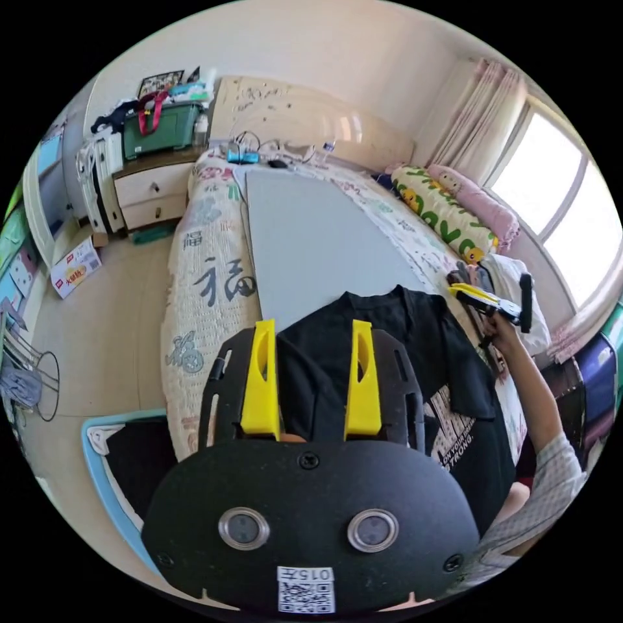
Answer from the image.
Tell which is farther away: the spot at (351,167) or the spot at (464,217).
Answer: The spot at (351,167).
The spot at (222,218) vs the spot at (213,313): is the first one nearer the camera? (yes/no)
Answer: No.
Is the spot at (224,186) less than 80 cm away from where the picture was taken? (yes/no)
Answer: Yes.
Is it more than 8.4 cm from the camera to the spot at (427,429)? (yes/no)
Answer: Yes.
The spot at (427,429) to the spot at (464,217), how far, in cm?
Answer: 114.1 cm.
